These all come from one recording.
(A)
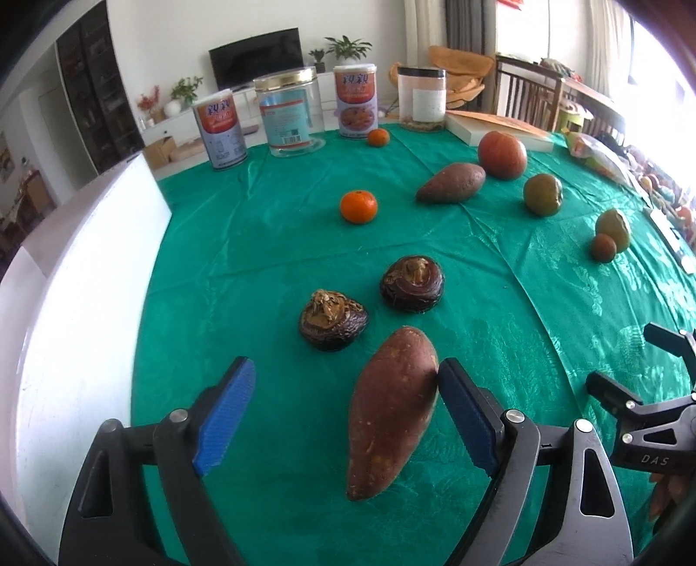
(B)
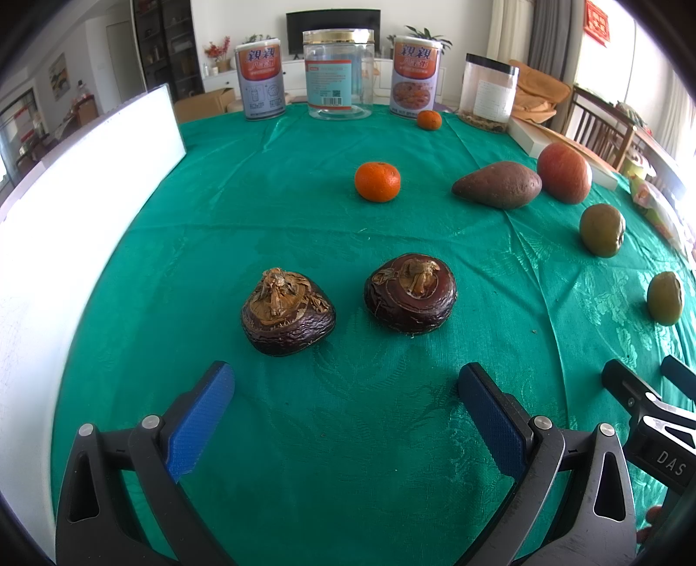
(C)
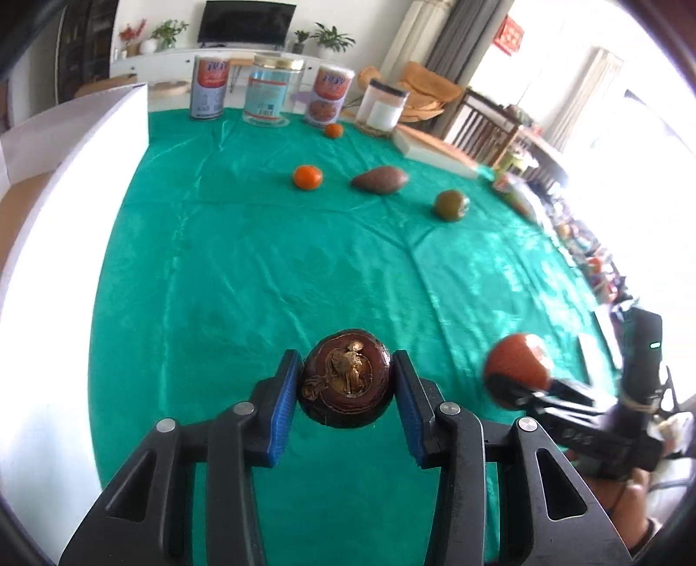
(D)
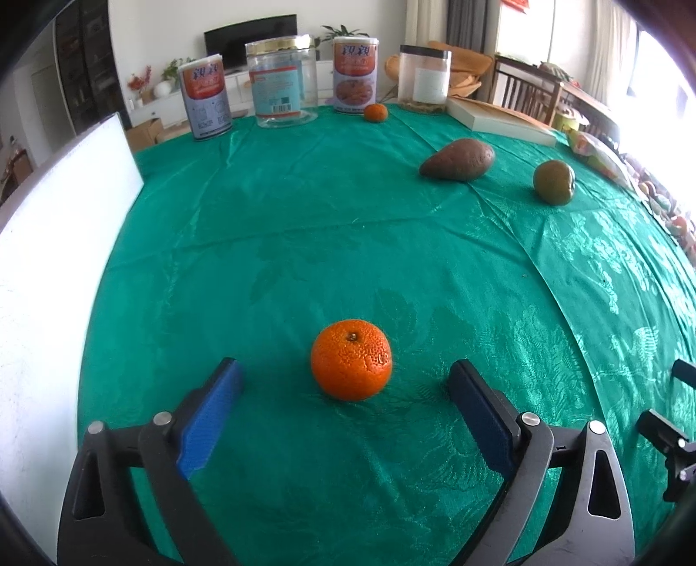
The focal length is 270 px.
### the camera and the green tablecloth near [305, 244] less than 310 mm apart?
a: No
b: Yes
b

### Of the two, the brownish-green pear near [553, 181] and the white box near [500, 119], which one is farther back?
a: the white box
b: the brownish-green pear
a

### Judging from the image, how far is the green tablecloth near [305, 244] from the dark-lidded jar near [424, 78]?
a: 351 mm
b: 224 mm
a

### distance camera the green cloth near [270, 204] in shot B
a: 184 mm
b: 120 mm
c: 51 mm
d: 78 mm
a

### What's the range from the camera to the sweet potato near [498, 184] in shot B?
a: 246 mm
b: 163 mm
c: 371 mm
b

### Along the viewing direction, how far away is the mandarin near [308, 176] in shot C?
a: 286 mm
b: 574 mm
a

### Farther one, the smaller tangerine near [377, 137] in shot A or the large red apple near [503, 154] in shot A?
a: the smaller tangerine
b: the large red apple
a

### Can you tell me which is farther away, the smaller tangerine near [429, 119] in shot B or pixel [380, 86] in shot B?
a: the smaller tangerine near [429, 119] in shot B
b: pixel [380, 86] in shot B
b

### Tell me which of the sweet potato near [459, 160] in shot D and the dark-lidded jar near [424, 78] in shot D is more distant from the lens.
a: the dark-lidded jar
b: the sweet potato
a

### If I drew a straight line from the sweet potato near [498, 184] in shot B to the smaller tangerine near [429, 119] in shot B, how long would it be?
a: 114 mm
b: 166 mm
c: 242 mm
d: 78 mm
b

